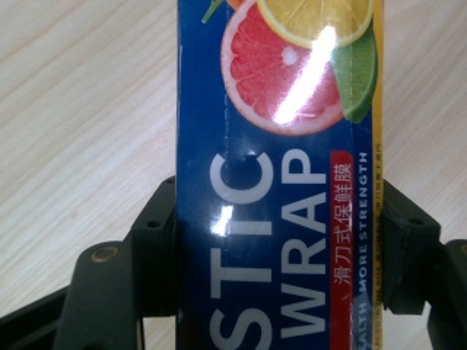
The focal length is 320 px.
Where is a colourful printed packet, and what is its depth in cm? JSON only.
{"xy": [280, 171], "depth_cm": 7.3}
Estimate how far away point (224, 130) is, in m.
0.074
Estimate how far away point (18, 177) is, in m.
0.162
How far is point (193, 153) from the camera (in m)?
0.075
